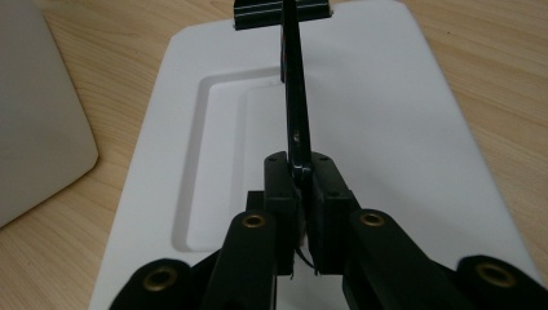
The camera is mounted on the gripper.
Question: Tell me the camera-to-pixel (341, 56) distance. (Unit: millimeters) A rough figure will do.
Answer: 199 mm

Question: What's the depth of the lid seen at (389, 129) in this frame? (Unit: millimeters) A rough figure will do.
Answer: 167 mm

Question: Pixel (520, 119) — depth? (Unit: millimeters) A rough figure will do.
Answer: 179 mm

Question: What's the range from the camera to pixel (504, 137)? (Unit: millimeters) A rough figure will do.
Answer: 176 mm

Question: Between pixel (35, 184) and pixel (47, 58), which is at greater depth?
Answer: pixel (47, 58)

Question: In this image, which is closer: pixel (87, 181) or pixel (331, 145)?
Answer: pixel (331, 145)

